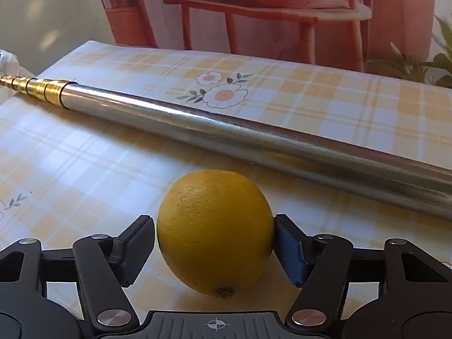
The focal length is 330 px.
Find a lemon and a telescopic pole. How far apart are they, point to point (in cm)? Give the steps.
Lemon: at (215, 233), depth ≈ 11.6 cm
Telescopic pole: at (272, 144), depth ≈ 20.0 cm
Difference in the image plane ≈ 4.7 cm
Depth difference = 20.0 - 11.6 = 8.4 cm
Straight-line distance = sqrt(difference in the image plane^2 + depth difference^2) = sqrt(4.7^2 + 8.4^2) = 9.6 cm
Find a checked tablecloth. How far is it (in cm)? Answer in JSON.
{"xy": [51, 171], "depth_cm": 26.4}
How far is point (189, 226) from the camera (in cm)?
11.8
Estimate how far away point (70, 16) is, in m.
1.103
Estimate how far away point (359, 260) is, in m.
0.085
